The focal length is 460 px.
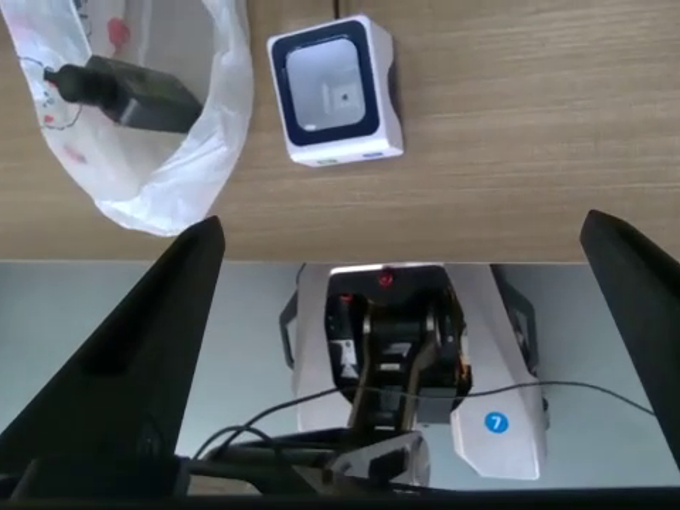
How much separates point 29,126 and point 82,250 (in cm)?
17.0

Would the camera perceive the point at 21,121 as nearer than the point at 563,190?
No

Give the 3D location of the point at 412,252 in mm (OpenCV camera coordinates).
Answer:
(68, -2, 426)

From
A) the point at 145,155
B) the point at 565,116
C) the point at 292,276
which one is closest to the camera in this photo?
the point at 565,116

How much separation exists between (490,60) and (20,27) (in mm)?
431

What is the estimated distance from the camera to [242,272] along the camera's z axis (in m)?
1.344

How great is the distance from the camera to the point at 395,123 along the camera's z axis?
1.307ft

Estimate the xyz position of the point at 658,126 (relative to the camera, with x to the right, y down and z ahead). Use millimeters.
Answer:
(243, -98, 339)

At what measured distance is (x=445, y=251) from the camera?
41.4cm

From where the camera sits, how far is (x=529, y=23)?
1.191 feet

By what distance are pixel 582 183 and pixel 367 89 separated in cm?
18.9

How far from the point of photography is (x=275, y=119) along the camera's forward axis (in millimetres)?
462

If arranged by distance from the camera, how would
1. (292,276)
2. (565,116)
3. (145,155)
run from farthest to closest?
(292,276), (145,155), (565,116)

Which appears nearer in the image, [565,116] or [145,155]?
[565,116]

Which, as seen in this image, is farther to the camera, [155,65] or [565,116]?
[155,65]

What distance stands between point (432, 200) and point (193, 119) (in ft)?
0.871

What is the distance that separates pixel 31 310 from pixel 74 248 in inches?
52.85

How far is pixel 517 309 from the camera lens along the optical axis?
1.063 m

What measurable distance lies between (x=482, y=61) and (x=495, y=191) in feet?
0.358

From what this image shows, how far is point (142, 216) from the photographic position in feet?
1.489

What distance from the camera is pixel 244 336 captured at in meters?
1.366

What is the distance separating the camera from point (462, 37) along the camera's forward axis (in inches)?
15.13

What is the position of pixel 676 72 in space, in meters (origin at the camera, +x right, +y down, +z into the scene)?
(0.251, -0.136, 0.329)
